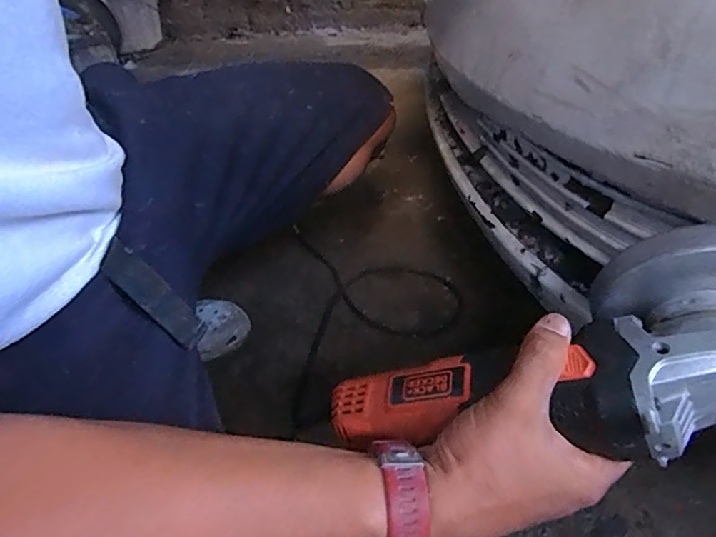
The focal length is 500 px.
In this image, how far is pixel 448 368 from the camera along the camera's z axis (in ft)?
1.056

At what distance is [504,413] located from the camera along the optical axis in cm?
26.0

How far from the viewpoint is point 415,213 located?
1.053 metres

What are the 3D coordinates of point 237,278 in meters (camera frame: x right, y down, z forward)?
(-0.209, 0.018, 0.885)

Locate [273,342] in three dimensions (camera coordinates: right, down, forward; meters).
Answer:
(-0.131, 0.114, 0.787)

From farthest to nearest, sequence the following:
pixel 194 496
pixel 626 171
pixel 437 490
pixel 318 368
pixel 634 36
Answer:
pixel 318 368, pixel 626 171, pixel 634 36, pixel 437 490, pixel 194 496

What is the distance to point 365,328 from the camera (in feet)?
2.636

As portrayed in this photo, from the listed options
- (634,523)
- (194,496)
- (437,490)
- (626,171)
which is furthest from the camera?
(634,523)

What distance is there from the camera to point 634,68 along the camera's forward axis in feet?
0.949

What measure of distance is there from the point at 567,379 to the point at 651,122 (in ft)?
0.512

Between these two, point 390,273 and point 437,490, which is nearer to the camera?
point 437,490

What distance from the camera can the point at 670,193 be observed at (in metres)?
0.297

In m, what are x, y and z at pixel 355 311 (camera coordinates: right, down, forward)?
(-0.004, 0.070, 0.826)

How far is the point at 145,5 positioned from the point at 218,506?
236.5 cm

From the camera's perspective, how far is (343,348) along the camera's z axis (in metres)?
0.787

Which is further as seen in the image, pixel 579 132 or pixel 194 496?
pixel 579 132

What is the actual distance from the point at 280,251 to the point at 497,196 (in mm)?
512

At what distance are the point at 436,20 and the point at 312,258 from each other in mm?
470

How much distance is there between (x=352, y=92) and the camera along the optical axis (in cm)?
57.6

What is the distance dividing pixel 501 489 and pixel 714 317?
0.144m

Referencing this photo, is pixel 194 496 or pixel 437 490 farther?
pixel 437 490

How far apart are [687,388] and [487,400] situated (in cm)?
10.0

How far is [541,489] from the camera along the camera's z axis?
10.33 inches
